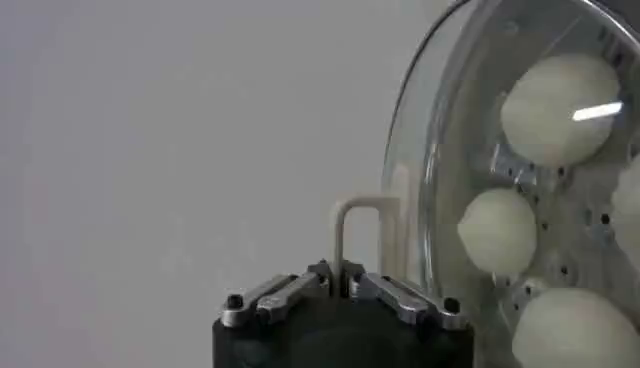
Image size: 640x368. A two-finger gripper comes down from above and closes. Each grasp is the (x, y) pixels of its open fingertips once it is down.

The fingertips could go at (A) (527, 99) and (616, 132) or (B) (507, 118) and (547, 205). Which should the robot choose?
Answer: A

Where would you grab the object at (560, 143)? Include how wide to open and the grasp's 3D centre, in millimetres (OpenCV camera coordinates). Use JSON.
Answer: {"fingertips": [[542, 175], [576, 45]], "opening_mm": 88, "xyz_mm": [167, -49, 227]}

